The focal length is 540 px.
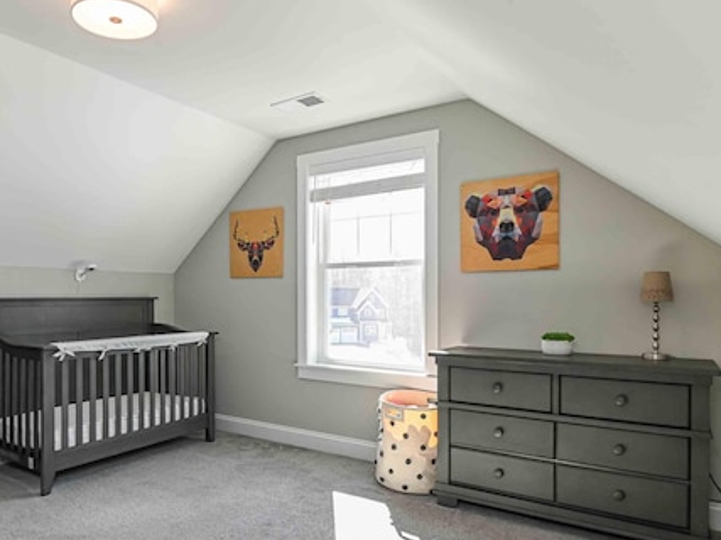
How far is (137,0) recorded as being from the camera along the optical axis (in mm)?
2022

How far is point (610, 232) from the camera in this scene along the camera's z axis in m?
3.14

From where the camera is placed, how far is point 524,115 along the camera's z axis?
2.88 meters

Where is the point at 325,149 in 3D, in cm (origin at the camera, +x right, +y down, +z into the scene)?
(-28, -90, 408)

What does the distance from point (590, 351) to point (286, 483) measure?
1.92 m

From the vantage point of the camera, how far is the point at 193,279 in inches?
186

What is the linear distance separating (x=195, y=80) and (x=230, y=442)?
2645 millimetres

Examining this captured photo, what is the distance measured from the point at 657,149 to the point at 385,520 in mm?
2073

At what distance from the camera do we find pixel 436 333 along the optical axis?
3590mm

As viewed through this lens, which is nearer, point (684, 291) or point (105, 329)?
point (684, 291)

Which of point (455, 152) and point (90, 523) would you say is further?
point (455, 152)

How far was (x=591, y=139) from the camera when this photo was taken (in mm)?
2458

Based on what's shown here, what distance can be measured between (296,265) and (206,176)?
0.98 m

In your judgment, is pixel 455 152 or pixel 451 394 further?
pixel 455 152

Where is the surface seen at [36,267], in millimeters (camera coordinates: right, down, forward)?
(-2380, -19, 3732)

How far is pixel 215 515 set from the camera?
274 cm

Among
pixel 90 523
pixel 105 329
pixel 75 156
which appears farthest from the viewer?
pixel 105 329

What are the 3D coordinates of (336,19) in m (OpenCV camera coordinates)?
(-0.12, -1.12, 2.48)

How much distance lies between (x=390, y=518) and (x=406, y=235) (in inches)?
71.9

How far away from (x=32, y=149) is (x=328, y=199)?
1.99 m

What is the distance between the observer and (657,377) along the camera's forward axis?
8.57ft

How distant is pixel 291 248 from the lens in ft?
13.7

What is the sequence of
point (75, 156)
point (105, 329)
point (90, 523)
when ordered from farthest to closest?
point (105, 329) → point (75, 156) → point (90, 523)
